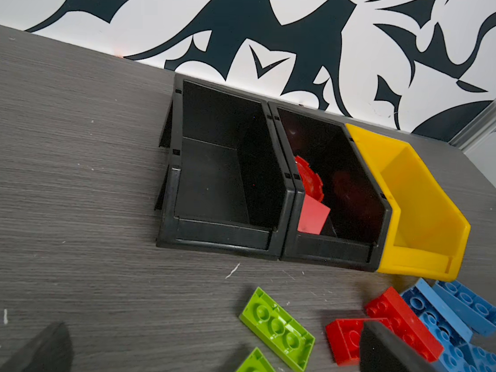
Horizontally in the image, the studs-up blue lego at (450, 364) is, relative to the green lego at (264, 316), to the right.
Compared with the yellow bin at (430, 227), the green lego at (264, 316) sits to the left in the photo.
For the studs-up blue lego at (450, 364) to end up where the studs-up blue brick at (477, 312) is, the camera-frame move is 6.6 cm right, 2.8 cm up and 4.4 cm forward.
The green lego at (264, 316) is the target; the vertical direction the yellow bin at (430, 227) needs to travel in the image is down.
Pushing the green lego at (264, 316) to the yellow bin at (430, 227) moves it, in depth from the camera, farther
